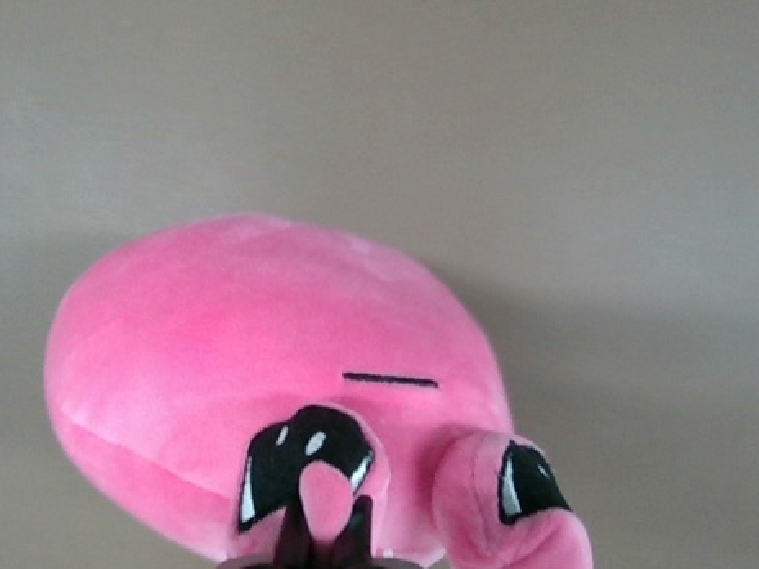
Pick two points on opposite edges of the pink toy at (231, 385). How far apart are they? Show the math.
True span ~ 15.7 cm
Endpoints: (48, 353), (527, 439)
Span in pixels = sqrt((527 - 48)**2 + (439 - 353)**2) = 487 px
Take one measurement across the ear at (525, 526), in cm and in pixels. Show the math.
True span ~ 3.7 cm
Endpoints: (452, 567), (567, 503)
Span in pixels = sqrt((567 - 452)**2 + (567 - 503)**2) = 132 px
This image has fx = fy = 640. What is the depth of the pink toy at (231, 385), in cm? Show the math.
Distance from the camera = focal length * true span / span in pixels = 640 * 15.7 / 487 = 20.6 cm
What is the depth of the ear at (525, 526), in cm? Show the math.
Distance from the camera = focal length * true span / span in pixels = 640 * 3.7 / 132 = 17.9 cm
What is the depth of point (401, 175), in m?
0.40
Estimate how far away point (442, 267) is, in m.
0.41
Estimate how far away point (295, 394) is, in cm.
19.1
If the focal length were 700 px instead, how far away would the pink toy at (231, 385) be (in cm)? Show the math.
Distance from the camera = focal length * true span / span in pixels = 700 * 15.7 / 487 = 22.6 cm
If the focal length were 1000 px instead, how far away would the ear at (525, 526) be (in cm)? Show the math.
Distance from the camera = focal length * true span / span in pixels = 1000 * 3.7 / 132 = 28.0 cm
